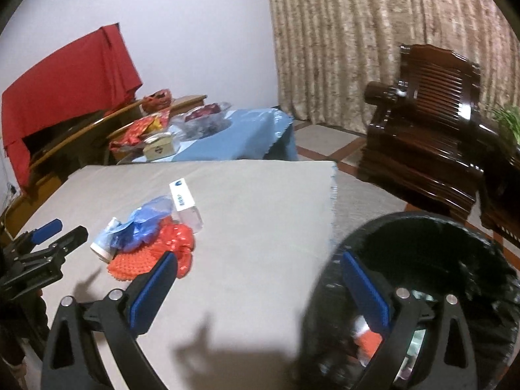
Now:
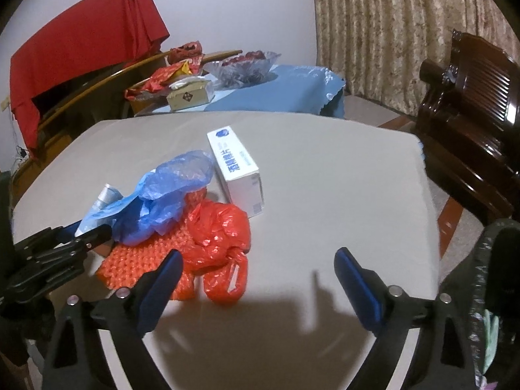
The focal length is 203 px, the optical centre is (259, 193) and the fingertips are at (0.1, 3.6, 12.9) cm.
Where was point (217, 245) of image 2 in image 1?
[174, 244]
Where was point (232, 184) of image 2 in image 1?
[182, 213]
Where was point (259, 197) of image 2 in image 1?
[197, 219]
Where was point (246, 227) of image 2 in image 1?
[191, 235]
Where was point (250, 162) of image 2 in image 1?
[191, 200]
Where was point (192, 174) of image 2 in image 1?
[162, 209]
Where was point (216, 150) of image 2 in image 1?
[173, 194]
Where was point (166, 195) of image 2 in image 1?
[148, 220]
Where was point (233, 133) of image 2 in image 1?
[185, 183]
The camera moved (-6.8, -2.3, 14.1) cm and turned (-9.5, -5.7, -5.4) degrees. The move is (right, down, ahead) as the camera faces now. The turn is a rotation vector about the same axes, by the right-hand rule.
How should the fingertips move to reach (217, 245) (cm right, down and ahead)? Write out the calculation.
Match in image 1: (174, 244)
Lens distortion: too large to triangulate
Depth ≈ 14.8 cm
Right of the camera = (x - centre x) · depth / focal length = (217 - 259) · 14.8 / 203 = -3.1 cm
Down from the camera = (y - centre y) · depth / focal length = (245 - 193) · 14.8 / 203 = 3.8 cm
Offset = (right, down, depth) - fingertips = (-3.1, 3.8, 14.8) - (0.1, 3.6, 12.9) = (-3.2, 0.2, 1.9) cm
Between the fingers? no
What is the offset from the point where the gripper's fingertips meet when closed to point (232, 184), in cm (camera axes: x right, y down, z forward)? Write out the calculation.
Match in image 1: (182, 213)
Lens distortion: too large to triangulate
Depth ≈ 17.0 cm
Right of the camera = (x - centre x) · depth / focal length = (232 - 259) · 17.0 / 203 = -2.3 cm
Down from the camera = (y - centre y) · depth / focal length = (184 - 193) · 17.0 / 203 = -0.8 cm
Offset = (right, down, depth) - fingertips = (-2.3, -0.8, 17.0) - (0.1, 3.6, 12.9) = (-2.4, -4.4, 4.1) cm
Between the fingers? no
